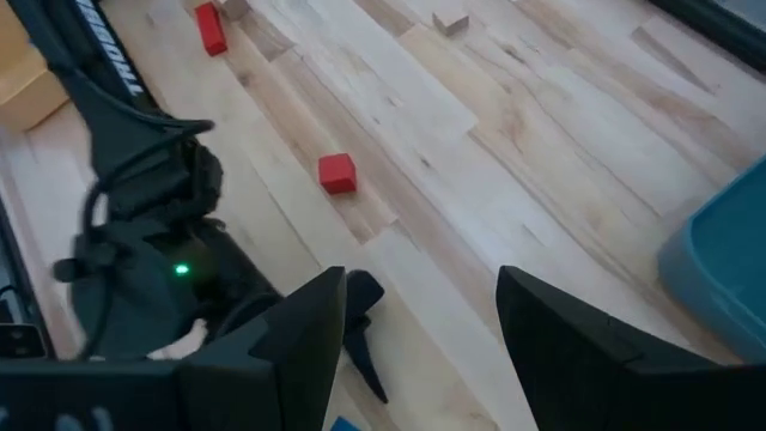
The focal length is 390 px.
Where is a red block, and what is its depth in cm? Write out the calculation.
Location: (336, 165)
Edges: (334, 154), (340, 192)
Size in the image = √((340 − 334)² + (192 − 154)²) = 38 px
Physical size ≈ 3.8 cm
Depth = focal length × physical size ÷ size in the image = 390 × 3.8 ÷ 38 = 39.0 cm
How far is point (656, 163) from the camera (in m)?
0.36
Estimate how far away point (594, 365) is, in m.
0.07
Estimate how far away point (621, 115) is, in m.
0.38
